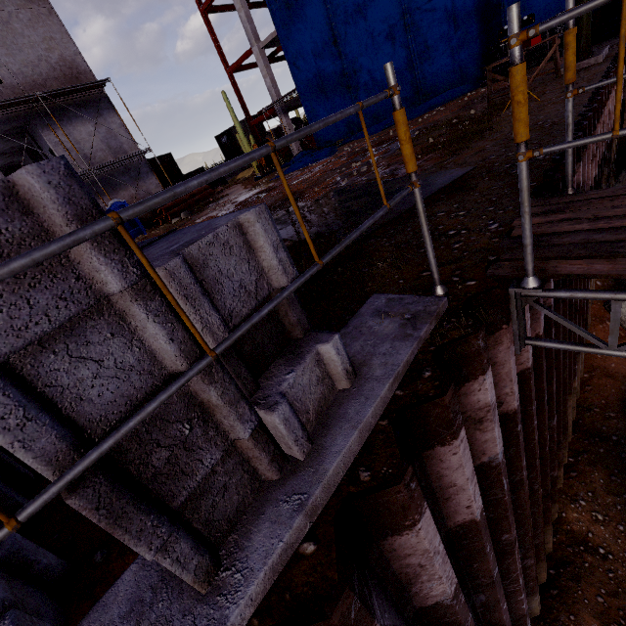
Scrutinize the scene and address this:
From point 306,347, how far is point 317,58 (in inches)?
909

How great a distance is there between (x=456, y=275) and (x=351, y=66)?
2072 centimetres

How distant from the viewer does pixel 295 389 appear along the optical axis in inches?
61.4

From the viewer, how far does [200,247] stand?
1229mm

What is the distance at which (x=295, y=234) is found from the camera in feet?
17.1

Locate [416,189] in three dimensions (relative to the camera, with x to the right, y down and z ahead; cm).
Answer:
(63, -76, 192)

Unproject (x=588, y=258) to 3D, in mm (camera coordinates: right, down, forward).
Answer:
(1746, -344, 1984)

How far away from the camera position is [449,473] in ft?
6.13

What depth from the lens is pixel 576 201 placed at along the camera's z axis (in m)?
2.60

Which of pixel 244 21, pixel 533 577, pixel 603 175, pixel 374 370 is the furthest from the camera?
pixel 244 21

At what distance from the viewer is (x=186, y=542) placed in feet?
3.75

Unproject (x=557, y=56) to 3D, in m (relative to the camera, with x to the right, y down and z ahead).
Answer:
(6.26, -6.59, 8.03)

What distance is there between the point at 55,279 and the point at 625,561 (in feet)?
27.5

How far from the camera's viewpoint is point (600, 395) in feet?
21.7

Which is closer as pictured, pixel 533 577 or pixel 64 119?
pixel 533 577

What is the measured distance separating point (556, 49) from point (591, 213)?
9140mm

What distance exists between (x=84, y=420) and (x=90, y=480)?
0.20 metres

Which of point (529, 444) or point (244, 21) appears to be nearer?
point (529, 444)

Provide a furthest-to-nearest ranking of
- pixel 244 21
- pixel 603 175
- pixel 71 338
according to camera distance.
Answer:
pixel 244 21, pixel 603 175, pixel 71 338

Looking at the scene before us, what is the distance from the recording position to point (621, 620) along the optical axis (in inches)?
187

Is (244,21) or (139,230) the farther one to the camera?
(244,21)

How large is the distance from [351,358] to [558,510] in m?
6.45

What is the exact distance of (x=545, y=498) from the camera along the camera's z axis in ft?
15.3
